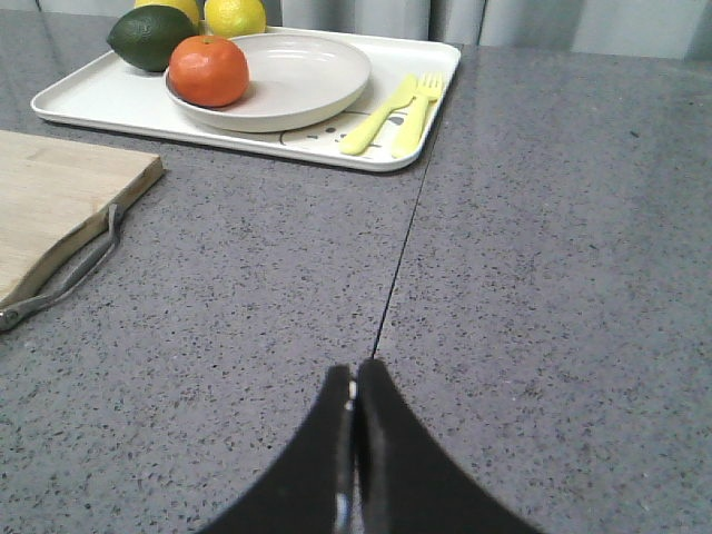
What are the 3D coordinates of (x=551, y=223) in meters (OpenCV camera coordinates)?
(0.143, -0.022, 0.397)

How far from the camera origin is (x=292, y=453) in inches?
3.13

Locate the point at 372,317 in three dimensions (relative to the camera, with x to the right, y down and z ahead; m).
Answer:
(0.012, 0.038, 0.326)

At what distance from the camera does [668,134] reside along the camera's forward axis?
495 millimetres

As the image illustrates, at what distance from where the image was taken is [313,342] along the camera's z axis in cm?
31.2

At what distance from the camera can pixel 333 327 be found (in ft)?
1.054

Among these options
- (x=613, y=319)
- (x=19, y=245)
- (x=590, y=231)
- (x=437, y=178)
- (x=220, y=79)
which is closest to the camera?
(x=613, y=319)

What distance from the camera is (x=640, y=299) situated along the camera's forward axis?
337 mm

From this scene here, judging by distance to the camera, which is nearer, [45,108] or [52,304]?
[52,304]

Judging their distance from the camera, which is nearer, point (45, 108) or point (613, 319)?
point (613, 319)

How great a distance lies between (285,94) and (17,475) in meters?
0.413

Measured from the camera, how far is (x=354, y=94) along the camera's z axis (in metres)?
0.502

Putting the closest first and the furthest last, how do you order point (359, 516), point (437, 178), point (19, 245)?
point (359, 516) → point (19, 245) → point (437, 178)

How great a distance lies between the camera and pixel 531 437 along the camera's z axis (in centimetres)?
26.6

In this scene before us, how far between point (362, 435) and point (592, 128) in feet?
1.613

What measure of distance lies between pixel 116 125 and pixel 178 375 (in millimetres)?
291

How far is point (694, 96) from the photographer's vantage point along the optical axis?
55.4cm

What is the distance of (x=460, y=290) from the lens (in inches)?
13.55

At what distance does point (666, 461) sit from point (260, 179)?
0.329m

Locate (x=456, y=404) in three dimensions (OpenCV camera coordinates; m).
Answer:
(0.053, 0.077, 0.281)

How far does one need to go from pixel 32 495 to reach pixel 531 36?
661 millimetres

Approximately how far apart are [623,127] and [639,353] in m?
0.277

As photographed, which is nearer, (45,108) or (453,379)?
(453,379)
